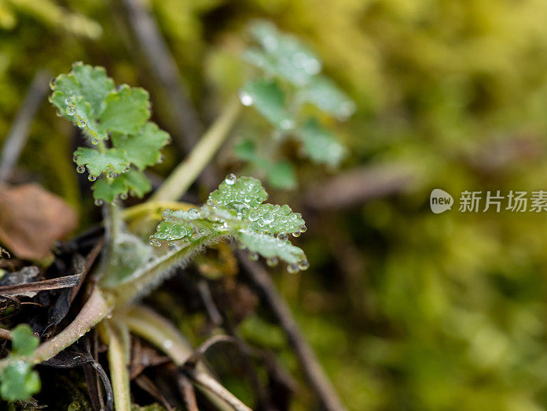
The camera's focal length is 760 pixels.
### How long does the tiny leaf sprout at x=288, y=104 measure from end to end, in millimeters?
26 mm

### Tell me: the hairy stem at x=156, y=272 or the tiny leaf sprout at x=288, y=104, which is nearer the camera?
the hairy stem

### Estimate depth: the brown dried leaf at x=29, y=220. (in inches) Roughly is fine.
4 in

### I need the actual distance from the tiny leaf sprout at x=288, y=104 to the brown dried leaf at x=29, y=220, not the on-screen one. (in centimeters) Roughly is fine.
4 cm

